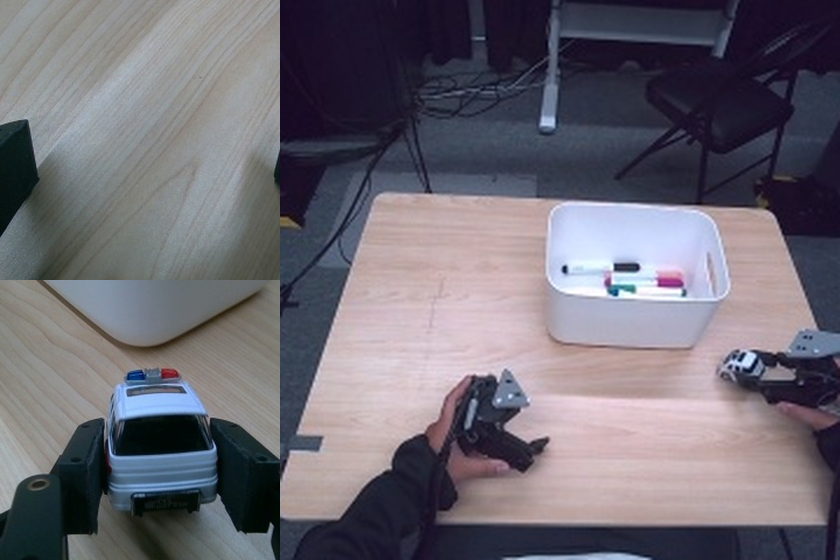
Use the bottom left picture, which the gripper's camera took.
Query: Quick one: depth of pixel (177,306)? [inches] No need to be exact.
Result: about 6 in
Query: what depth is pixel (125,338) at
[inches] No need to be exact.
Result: about 6 in
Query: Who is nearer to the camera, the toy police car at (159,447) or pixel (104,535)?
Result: the toy police car at (159,447)
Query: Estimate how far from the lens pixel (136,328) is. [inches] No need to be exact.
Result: about 6 in
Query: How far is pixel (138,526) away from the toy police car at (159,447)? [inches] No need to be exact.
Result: about 2 in
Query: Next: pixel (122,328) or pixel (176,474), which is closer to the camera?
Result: pixel (176,474)
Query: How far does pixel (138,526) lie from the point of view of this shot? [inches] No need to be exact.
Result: about 4 in
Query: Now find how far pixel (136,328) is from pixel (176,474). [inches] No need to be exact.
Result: about 4 in
